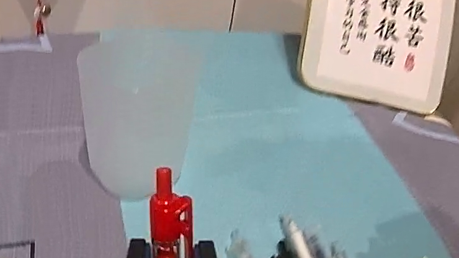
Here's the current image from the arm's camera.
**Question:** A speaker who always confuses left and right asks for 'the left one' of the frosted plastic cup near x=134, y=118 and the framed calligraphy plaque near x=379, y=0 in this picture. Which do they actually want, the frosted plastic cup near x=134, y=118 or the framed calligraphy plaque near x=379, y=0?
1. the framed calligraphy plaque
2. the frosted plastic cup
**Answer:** 1.

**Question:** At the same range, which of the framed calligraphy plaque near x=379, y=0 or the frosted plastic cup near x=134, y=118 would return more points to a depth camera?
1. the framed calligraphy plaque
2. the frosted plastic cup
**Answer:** 1.

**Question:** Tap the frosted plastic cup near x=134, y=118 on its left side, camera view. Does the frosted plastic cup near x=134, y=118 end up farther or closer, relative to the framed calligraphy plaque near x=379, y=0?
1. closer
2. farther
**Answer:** 1.

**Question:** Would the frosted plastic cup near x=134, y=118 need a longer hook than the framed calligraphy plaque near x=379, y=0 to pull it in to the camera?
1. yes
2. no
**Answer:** 2.

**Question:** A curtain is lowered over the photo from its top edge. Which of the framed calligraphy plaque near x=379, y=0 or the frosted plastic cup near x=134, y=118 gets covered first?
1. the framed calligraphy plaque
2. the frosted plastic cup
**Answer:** 1.

